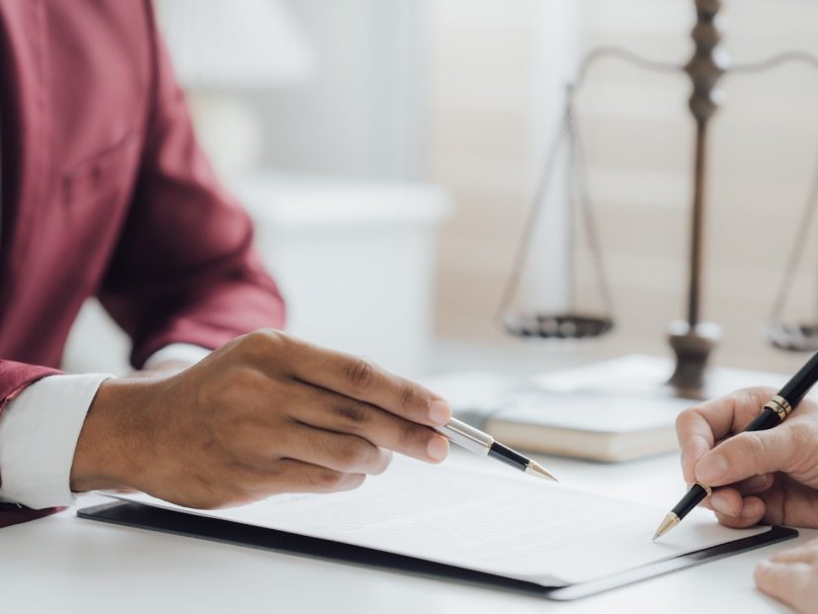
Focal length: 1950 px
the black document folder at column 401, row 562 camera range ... 0.83 m
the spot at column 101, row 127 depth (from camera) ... 1.16 m
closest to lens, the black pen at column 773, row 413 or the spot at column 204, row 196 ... the black pen at column 773, row 413
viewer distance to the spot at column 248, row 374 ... 0.82 m
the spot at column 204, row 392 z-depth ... 0.83 m
